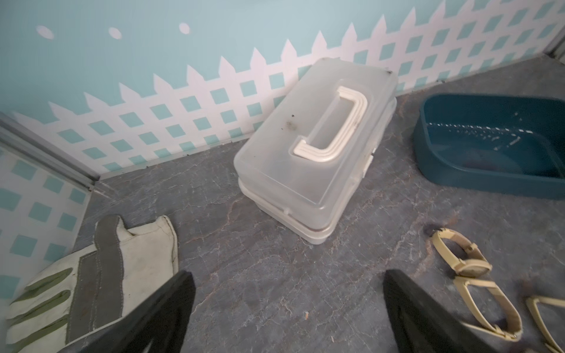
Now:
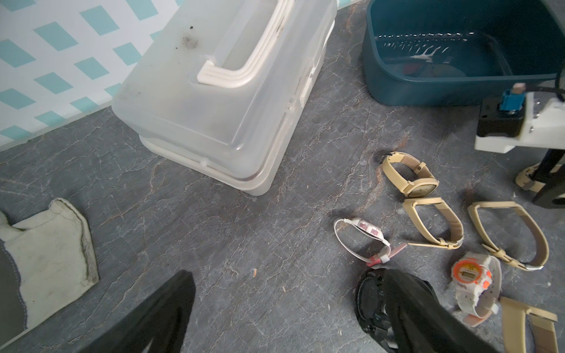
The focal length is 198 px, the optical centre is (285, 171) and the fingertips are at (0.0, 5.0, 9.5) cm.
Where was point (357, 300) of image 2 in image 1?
out of view
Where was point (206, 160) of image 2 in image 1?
[288, 209]
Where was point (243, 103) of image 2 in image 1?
[326, 175]
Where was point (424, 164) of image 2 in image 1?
[475, 245]
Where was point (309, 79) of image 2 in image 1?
[370, 156]
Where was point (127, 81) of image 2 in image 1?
[247, 147]
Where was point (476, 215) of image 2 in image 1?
[536, 310]
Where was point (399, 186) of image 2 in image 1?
[450, 262]
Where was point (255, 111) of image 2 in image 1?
[335, 182]
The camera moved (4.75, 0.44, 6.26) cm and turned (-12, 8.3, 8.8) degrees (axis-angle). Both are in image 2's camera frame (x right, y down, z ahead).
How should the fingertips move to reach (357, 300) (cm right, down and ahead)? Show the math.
Same point in image 1: out of view, so can't triangulate
Estimated depth ≈ 21.6 cm
Right of the camera ≈ 7.9 cm
Down from the camera ≈ 13.2 cm
From the fingertips = (right, down, depth) - fingertips = (7.9, 13.2, 21.6) - (0.0, 5.0, 9.5) = (7.9, 8.2, 12.1) cm
If I closed now, would that point be between the fingertips? no
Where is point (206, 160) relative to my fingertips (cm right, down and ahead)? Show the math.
Same point in image 1: (288, 209)
Lens distortion: small
Corrected for the turn = (288, 209) rotated by (12, -8.3, -8.8) degrees = (262, 169)
Disparity in x = 262 - 206 = 56 px
Pixels from centre = 262 - 285 = -23 px
Depth = (focal length · move right - pixels from centre · move ahead) / disparity = (198 · 4.75 - (-23) · 6.26) / 56 = (940.5 - (-143.98)) / 56 = 1084.48 / 56 = 19.4 cm
Right of the camera = (x - centre x) · depth / focal length = (206 - 285) · 19.4 / 198 = -7.7 cm
Down from the camera = (y - centre y) · depth / focal length = (160 - 171) · 19.4 / 198 = -1.1 cm
From the fingertips = (right, down, depth) - fingertips = (-7.7, -1.1, 19.4) - (0.0, 5.0, 9.5) = (-7.7, -6.1, 9.9) cm
If I closed now, would that point be between the fingertips? no
